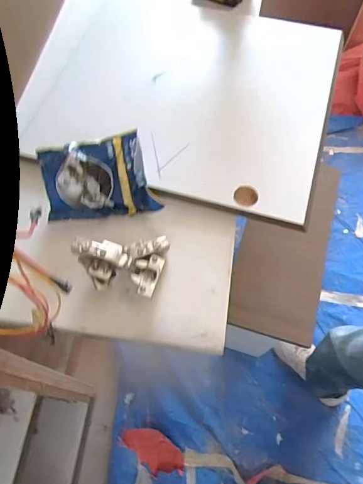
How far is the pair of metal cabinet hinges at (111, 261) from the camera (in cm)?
49.9
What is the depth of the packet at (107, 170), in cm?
54.2
